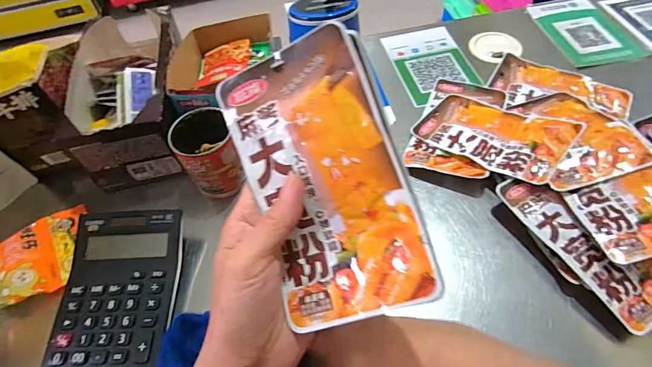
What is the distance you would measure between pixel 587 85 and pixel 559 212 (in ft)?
0.72

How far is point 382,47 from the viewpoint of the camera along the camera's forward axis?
0.53 m

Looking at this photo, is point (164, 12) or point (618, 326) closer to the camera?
point (618, 326)

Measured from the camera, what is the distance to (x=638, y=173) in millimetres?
328

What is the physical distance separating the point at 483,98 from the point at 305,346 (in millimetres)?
364

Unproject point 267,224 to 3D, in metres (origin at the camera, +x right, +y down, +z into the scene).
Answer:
(-0.032, 0.022, 0.205)

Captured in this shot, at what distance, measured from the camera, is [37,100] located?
35.9 centimetres

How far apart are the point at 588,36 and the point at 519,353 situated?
1.600 ft

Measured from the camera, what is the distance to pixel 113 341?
313 millimetres

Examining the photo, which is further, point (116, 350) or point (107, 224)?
point (107, 224)

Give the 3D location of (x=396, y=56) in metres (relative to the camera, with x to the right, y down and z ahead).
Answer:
(0.098, -0.177, 0.523)

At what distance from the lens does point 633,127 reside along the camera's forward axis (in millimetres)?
352

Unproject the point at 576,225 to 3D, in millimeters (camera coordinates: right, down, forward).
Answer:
(217, 37, 327)

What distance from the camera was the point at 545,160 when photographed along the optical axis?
1.172 ft

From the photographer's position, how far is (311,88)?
0.21m

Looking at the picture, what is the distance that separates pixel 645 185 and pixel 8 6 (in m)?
2.20

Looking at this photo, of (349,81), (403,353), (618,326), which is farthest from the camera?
(618,326)

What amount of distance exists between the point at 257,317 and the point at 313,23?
0.31 meters

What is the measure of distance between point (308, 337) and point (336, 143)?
115 mm

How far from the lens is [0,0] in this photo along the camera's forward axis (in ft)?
5.30

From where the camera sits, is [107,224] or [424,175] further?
[424,175]

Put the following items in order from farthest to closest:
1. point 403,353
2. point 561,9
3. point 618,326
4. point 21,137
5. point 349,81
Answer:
point 561,9, point 21,137, point 618,326, point 403,353, point 349,81

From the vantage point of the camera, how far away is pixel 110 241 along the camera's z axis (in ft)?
1.15
